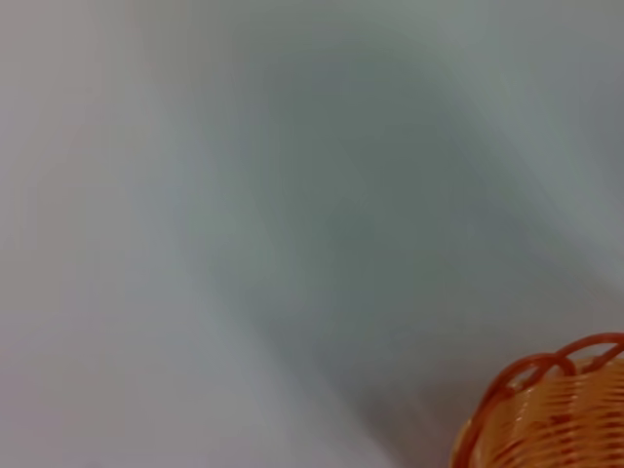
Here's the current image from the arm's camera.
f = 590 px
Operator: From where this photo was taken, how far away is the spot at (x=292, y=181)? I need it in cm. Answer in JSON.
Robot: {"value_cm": 26.1}
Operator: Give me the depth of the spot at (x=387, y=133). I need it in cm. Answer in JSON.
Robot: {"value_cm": 27.9}
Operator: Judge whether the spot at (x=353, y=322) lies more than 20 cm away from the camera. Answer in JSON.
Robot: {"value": true}
